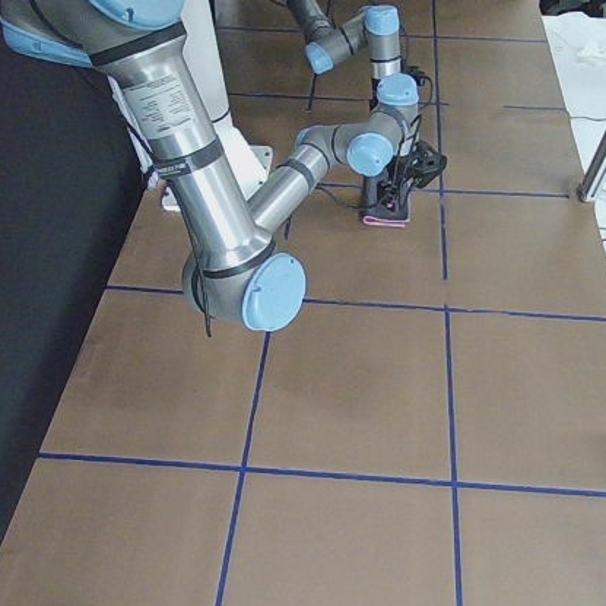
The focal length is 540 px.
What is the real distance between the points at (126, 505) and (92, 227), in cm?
74.4
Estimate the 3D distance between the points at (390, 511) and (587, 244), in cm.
83.7
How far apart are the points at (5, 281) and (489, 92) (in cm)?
146.4
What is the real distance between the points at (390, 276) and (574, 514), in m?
0.633
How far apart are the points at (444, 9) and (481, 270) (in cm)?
129.7
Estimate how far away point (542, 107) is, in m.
1.679
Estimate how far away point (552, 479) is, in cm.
101.1
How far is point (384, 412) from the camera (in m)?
1.089
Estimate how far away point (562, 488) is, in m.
1.003
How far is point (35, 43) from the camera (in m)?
0.637
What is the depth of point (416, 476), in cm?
101.5
